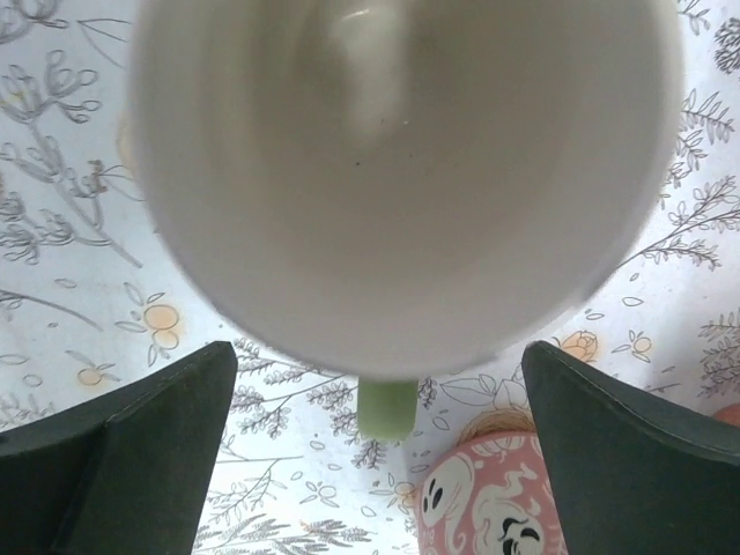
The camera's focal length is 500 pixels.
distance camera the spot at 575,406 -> around 10.8 cm
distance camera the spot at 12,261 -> around 18.3 cm
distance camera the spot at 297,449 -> around 22.5 cm
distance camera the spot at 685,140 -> around 17.4 cm
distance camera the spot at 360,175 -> around 17.3 cm
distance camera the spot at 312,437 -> around 22.2 cm
